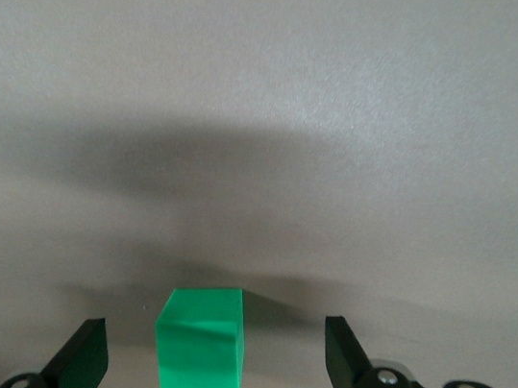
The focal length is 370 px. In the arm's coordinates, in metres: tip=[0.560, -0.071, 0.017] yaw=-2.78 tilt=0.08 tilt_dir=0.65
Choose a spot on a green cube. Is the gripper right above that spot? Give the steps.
Green cube: at (198, 327)
Spot straight below the gripper: (216, 324)
Error right in the picture ~ -0.004 m
Error up in the picture ~ 0.008 m
Picture right, in the arm's axes = (cos(yaw), sin(yaw)) = (cos(-2.78), sin(-2.78)) = (-0.935, -0.354)
Picture up, in the arm's axes = (-sin(yaw), cos(yaw)) = (0.354, -0.935)
Move = error right * picture right + error up * picture up = -0.004 * (-0.935, -0.354) + 0.008 * (0.354, -0.935) = (0.007, -0.006) m
Target = tip + move = (0.560, -0.071) + (0.007, -0.006) = (0.567, -0.077) m
Distance to move = sqrt(0.007**2 + (-0.006)**2) = 0.009 m
Lined up (within 0.02 m)? 0.009 < 0.02, so yes
